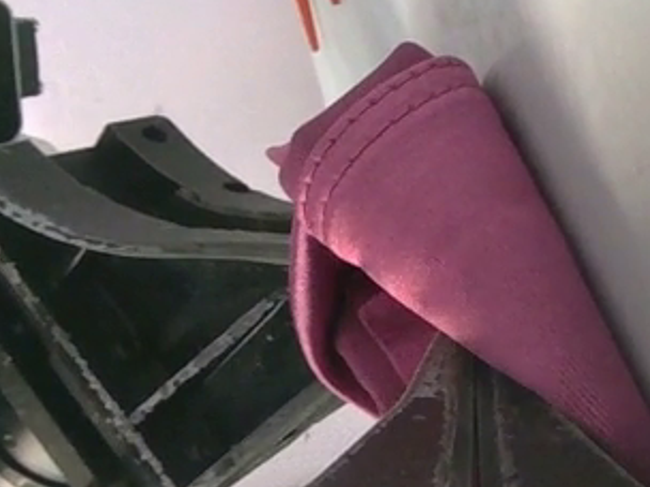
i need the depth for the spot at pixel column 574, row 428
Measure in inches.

About 3.8 in.

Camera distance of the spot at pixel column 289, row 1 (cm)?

About 60.8 cm.

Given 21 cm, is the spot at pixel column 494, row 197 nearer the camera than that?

Yes.

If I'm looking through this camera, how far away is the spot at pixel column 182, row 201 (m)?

About 0.252 m.

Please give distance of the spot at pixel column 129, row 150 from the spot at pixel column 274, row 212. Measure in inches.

About 2.0 in.

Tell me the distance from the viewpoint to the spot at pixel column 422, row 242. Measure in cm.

About 12.6 cm.

